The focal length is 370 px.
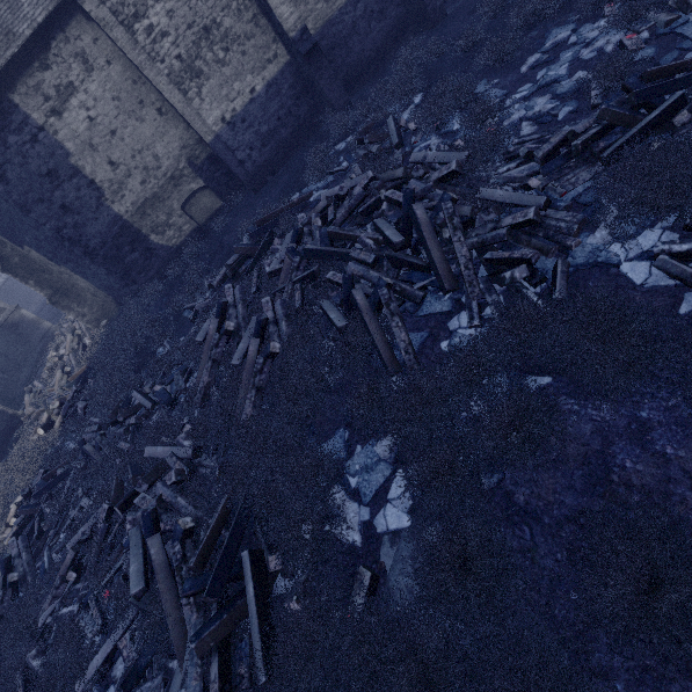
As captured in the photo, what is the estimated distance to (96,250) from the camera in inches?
558

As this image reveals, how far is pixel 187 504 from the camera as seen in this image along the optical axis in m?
6.17

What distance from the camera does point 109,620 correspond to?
19.4ft

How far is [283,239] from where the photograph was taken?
33.1 feet

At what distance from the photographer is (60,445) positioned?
1189 centimetres

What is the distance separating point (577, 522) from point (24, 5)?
16.9 m

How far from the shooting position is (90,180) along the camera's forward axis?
13.0 m

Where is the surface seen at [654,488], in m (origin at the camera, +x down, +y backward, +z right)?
(1.26, -3.23, 2.73)

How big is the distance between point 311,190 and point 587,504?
33.9ft

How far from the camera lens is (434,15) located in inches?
503

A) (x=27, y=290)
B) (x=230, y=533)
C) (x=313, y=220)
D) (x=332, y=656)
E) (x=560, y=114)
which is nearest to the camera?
(x=332, y=656)

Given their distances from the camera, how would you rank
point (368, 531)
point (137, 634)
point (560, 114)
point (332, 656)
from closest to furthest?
point (332, 656)
point (368, 531)
point (137, 634)
point (560, 114)

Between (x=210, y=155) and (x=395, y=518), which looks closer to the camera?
(x=395, y=518)

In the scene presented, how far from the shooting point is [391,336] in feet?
19.4

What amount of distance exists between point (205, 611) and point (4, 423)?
16375 mm

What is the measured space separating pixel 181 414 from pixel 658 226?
893 centimetres

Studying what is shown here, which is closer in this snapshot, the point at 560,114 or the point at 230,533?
the point at 230,533

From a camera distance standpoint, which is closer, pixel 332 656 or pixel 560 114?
pixel 332 656

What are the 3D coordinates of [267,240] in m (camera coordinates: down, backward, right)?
(-2.86, -10.15, -2.14)

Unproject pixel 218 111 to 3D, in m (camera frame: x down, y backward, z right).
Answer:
(-8.00, -12.87, -4.35)

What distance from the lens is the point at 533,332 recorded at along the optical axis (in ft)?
14.9

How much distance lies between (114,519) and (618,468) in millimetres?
8512

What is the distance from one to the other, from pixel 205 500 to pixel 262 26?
46.6ft
